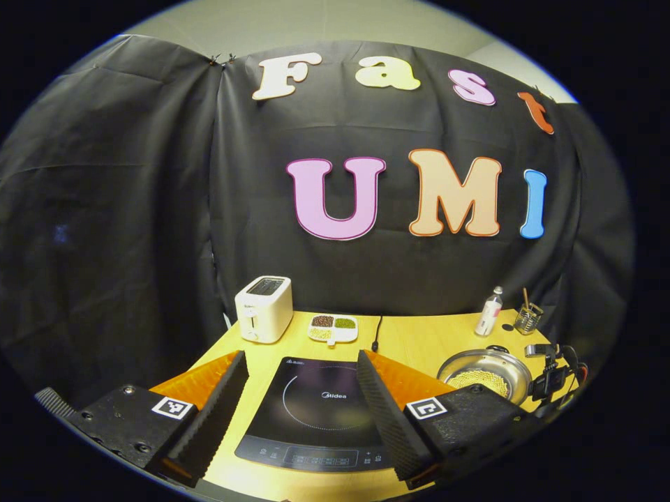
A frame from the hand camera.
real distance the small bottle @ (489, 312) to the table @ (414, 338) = 256 mm.
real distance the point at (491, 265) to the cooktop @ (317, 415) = 734 mm.
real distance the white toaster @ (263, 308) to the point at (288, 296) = 150 mm.
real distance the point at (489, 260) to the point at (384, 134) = 585 mm.
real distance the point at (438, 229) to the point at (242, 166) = 717 mm.
